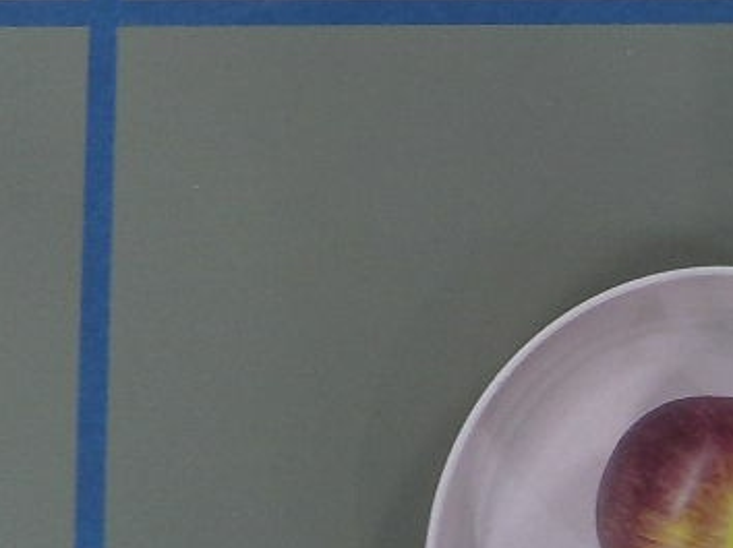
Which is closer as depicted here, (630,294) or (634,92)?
(630,294)

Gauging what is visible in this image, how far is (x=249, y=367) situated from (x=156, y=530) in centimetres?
6.5

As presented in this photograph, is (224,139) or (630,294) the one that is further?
(224,139)

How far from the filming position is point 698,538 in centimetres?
28.0

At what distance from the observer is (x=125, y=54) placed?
35.9 centimetres

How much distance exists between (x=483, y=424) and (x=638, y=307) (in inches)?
2.71

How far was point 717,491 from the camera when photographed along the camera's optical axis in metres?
0.28

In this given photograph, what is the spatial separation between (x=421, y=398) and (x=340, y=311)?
1.70 inches

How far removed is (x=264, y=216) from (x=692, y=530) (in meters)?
0.18

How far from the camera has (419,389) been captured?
0.35 m

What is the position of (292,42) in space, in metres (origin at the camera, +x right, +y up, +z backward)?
(-0.028, 0.087, -0.358)

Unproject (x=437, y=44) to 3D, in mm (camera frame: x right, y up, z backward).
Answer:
(27, 87, -357)

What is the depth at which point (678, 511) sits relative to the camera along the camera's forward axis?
28.2 centimetres

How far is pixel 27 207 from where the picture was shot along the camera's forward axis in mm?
359

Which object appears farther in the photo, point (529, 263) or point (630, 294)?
point (529, 263)

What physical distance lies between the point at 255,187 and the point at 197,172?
2.2 centimetres

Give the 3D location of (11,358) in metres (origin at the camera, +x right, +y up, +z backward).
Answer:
(-0.126, -0.030, -0.359)

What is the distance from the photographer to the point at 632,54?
355 mm

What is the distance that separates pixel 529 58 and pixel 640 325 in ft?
0.35

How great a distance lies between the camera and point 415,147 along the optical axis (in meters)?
0.36

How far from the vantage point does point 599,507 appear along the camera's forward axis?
1.039 ft
